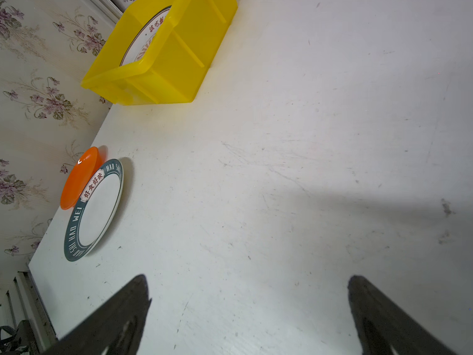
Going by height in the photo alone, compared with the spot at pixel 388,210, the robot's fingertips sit lower.
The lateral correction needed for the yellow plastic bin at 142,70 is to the left.
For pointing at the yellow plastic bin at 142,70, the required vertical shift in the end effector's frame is up.
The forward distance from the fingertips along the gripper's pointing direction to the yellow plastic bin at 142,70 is 26.3 centimetres.
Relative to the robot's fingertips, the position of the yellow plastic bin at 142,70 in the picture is higher.
